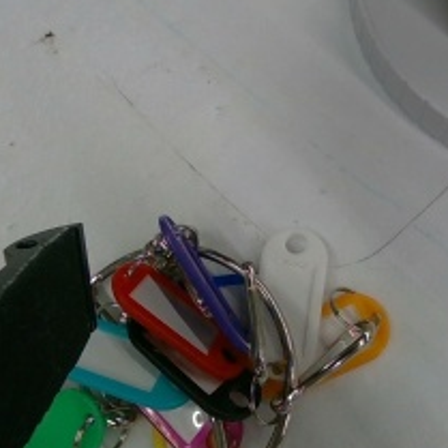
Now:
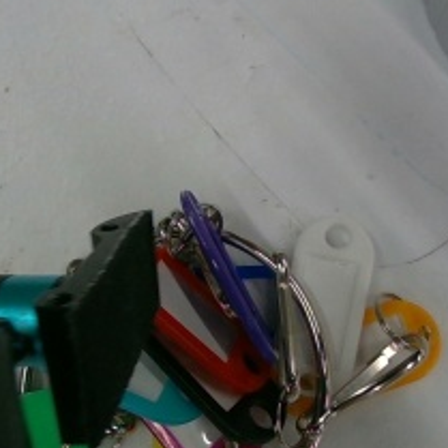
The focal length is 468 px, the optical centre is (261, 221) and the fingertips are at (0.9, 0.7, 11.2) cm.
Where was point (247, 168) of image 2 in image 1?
[218, 193]
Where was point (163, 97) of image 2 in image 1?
[145, 139]
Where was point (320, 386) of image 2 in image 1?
[288, 371]
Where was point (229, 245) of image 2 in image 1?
[206, 259]
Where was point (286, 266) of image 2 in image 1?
[253, 273]
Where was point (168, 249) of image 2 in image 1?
[153, 266]
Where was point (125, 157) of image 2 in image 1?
[115, 192]
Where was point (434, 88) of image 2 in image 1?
[371, 113]
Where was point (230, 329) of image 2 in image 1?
[209, 327]
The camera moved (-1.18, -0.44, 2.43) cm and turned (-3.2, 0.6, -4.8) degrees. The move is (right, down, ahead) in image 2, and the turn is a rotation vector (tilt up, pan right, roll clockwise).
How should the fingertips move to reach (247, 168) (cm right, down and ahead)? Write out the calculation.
In image 1: (218, 193)
Lens distortion: small
Corrected for the turn = (218, 193) rotated by (3.2, -0.6, 4.8) degrees = (216, 163)
Parallax in x = 216 - 247 = -31 px
Pixels from centre = 216 - 261 = -45 px
Depth = (focal length * move right - pixels from centre * move ahead) / parallax = (468 * (-1.18) - (-45) * 2.43) / (-31) = (-552.24 - (-109.35)) / (-31) = -442.89 / (-31) = 14.3 cm
Right of the camera = (x - centre x) * depth / focal length = (247 - 261) * 14.3 / 468 = -0.4 cm
Down from the camera = (y - centre y) * depth / focal length = (168 - 221) * 14.3 / 468 = -1.6 cm
From the fingertips = (right, down, depth) - fingertips = (-0.4, -1.6, 14.3) - (0.9, 0.7, 11.2) = (-1.3, -2.3, 3.1) cm
Between the fingers? no
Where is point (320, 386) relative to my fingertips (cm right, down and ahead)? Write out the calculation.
In image 1: (288, 371)
Lens distortion: small
Corrected for the turn = (288, 371) rotated by (3.2, -0.6, 4.8) degrees = (271, 344)
Parallax in x = 271 - 320 = -49 px
Pixels from centre = 271 - 261 = 10 px
Depth = (focal length * move right - pixels from centre * move ahead) / parallax = (468 * (-1.18) - 10 * 2.43) / (-49) = (-552.24 - 24.3) / (-49) = -576.54 / (-49) = 11.8 cm
Right of the camera = (x - centre x) * depth / focal length = (320 - 261) * 11.8 / 468 = 1.5 cm
Down from the camera = (y - centre y) * depth / focal length = (386 - 221) * 11.8 / 468 = 4.2 cm
From the fingertips = (right, down, depth) - fingertips = (1.5, 4.2, 11.8) - (0.9, 0.7, 11.2) = (0.6, 3.5, 0.6) cm
Between the fingers? no
